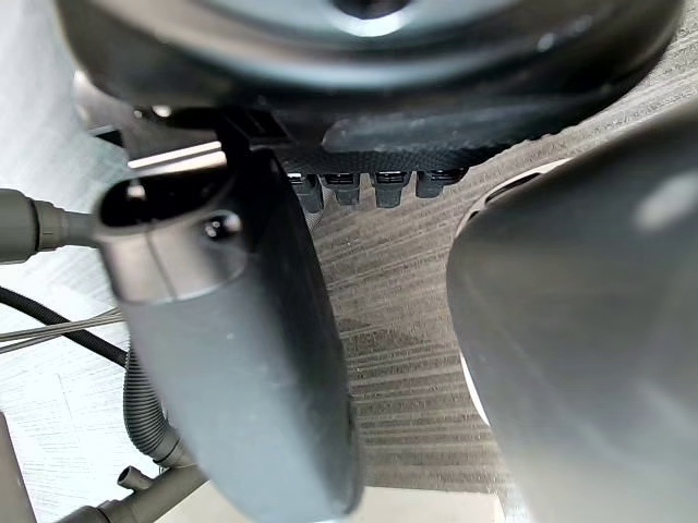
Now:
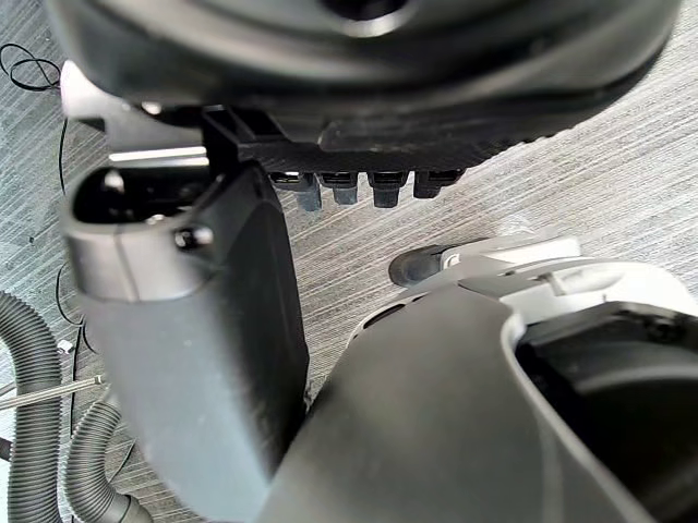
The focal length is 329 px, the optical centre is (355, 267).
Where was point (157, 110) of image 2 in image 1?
moved
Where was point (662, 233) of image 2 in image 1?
out of view
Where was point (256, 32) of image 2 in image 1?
moved
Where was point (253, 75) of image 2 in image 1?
on the gripper
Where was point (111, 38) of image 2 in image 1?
on the gripper
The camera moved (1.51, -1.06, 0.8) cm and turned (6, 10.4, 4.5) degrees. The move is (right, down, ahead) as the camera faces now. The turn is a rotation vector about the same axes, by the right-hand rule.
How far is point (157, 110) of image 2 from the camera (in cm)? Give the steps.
Match in image 1: it moved, so can't triangulate
Depth by eye ≈ 5.5 cm
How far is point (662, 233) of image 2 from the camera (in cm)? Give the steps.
Match in image 1: out of view, so can't triangulate
Depth by eye ≈ 53.8 cm
